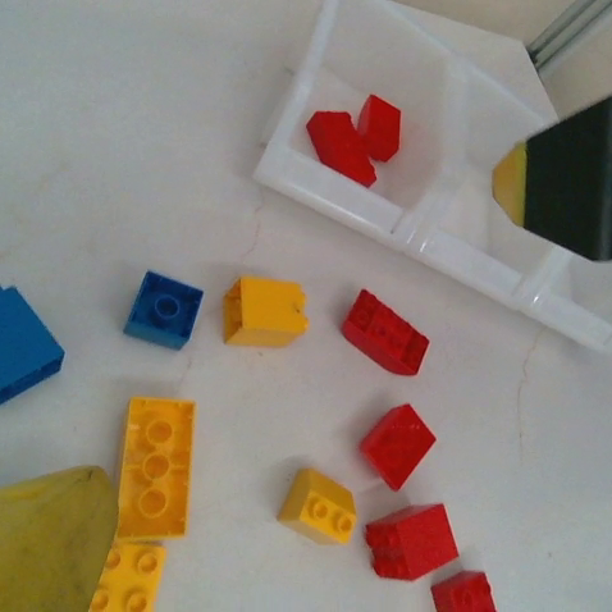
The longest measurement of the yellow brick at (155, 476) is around 6.4 centimeters.
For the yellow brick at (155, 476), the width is 3.1 centimeters.
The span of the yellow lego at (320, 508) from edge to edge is 3.9 centimeters.
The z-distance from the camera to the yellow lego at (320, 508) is 26.3 centimeters.
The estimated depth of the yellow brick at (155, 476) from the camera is 23.6 centimeters.
